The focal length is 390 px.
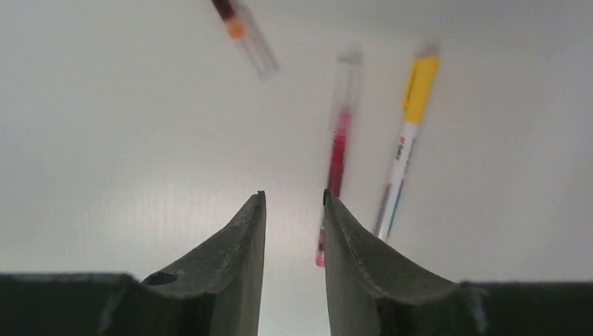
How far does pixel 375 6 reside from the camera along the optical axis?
230 millimetres

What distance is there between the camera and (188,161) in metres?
0.26

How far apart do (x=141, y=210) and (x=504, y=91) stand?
0.26 meters

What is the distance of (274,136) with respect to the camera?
0.26 metres

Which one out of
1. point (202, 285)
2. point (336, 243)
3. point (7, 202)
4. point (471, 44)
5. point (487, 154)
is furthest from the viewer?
point (7, 202)

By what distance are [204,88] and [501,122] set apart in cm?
19.4

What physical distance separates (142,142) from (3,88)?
3.81 inches

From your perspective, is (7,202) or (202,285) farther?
(7,202)

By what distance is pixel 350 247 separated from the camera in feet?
0.30

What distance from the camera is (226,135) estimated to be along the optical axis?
257 mm

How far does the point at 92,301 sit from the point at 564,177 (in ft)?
0.99

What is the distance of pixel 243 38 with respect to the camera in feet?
0.78

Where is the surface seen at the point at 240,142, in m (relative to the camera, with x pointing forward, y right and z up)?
(0.258, -0.037, 0.017)

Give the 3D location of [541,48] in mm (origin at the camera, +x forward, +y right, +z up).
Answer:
(234, 152, 74)

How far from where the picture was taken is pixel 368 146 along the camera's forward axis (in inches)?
10.10

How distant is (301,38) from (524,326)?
0.23 metres

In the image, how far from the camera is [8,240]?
28.8 centimetres

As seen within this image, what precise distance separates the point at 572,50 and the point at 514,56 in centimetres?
3.6

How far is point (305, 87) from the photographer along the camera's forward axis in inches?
9.68

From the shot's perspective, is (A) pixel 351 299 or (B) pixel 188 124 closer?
(A) pixel 351 299

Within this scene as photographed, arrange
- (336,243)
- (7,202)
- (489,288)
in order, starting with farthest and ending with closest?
(7,202), (336,243), (489,288)

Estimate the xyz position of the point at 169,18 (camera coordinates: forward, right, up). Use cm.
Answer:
(23.5, -7.8, 9.2)
